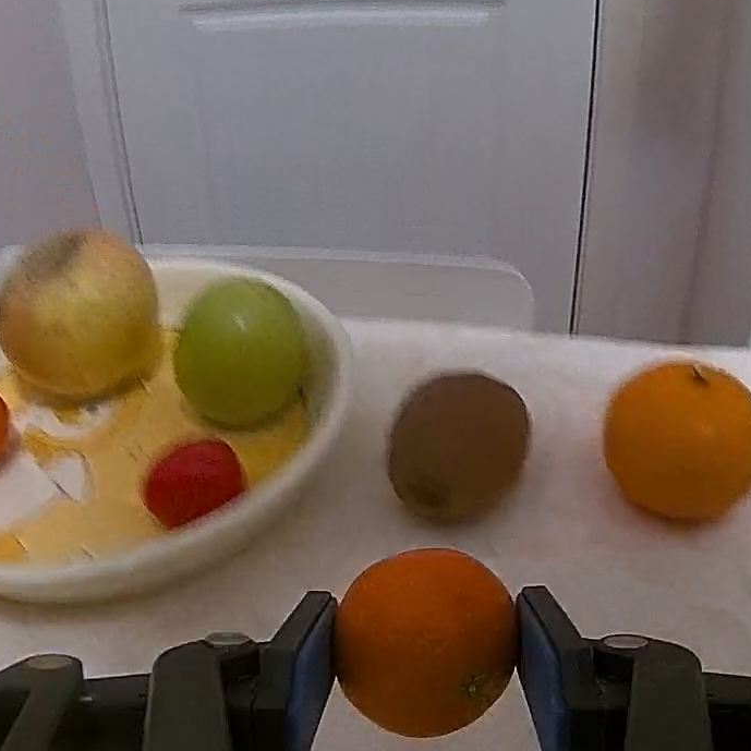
Suppose the kiwi and the green apple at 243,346 trade spots. Would the kiwi then be the one farther left in the image? Yes.
If the image were flipped only top to bottom, which side of the green apple would the kiwi be on, right or left? Right.
If you crop this photo a little at a time from the top edge, which of the green apple or the red fruit at 195,479 gets cut off first? The green apple.
